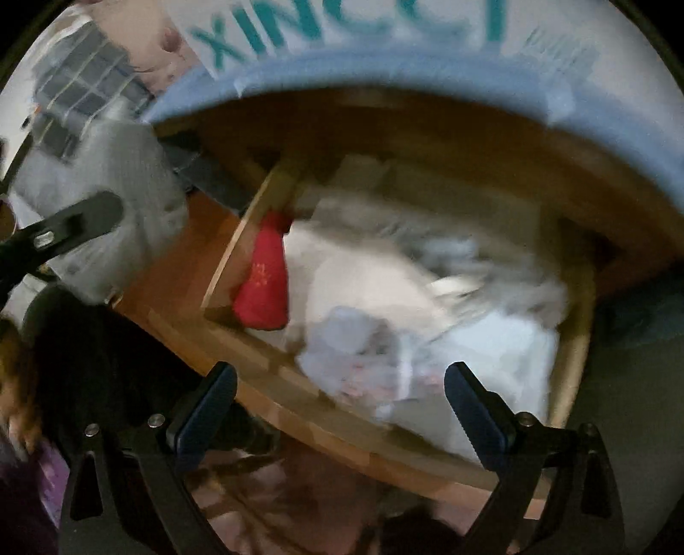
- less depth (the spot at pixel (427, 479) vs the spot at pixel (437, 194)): spot at pixel (427, 479)
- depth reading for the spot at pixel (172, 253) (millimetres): 789
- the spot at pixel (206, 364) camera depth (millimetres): 166
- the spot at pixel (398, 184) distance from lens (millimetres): 310
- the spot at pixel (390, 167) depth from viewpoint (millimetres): 319
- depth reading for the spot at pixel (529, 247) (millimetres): 246
